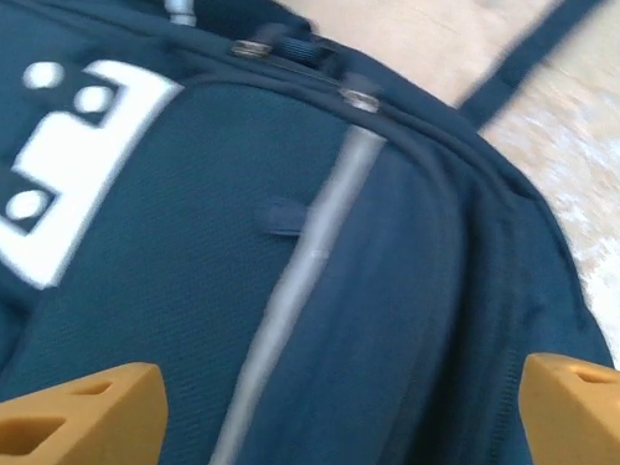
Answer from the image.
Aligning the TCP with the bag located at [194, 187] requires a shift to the left.
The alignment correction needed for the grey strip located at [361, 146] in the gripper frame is 0.8 centimetres to the right and 1.4 centimetres up.
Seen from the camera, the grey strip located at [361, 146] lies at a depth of 17.2 centimetres.
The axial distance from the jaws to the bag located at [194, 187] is 10.8 centimetres.
